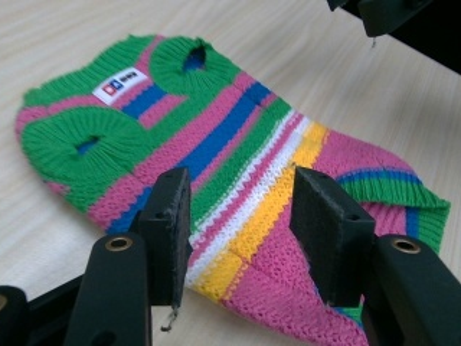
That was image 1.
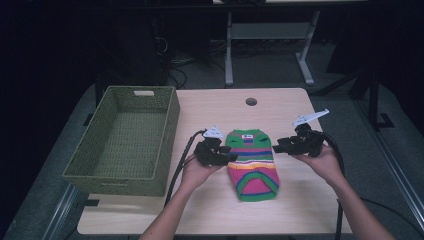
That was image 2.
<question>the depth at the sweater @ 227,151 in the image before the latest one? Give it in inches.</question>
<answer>Close to 7.8 inches.</answer>
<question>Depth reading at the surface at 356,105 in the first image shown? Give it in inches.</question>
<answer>About 10.8 inches.</answer>
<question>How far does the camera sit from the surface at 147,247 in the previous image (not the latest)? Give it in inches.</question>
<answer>Roughly 2.8 inches from the viewpoint.</answer>
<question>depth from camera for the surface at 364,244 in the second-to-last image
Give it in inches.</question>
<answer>That's 2.9 inches.</answer>
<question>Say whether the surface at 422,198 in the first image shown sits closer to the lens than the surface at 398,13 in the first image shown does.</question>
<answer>Nope</answer>
